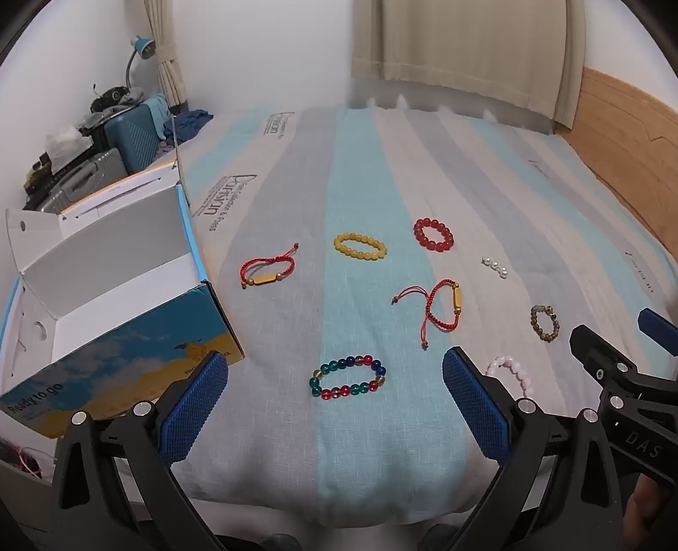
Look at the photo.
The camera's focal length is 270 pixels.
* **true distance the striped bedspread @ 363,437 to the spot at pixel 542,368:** 9.3 in
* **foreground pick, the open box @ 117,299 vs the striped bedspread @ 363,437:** the striped bedspread
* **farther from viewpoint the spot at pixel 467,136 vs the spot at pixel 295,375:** the spot at pixel 467,136
